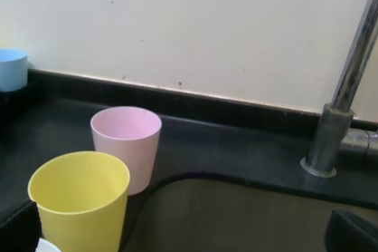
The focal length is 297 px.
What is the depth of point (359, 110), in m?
0.486
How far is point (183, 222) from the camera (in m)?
0.322
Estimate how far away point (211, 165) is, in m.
0.403
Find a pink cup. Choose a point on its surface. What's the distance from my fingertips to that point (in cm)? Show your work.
Where the fingertips would meet: at (186, 210), depth ~ 9.9 cm
Pink cup: at (125, 147), depth ~ 29.8 cm
Forward = object depth - fingertip depth = 29.8 - 9.9 = 19.9 cm
Right of the fingertips ~ -6.0 cm
Down from the fingertips ~ -0.2 cm
Total distance = sqrt(forward**2 + right**2 + down**2) = sqrt(19.9**2 + (-6.0)**2 + (-0.2)**2) = 20.8 cm
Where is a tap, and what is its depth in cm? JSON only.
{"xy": [350, 81], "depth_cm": 36.0}
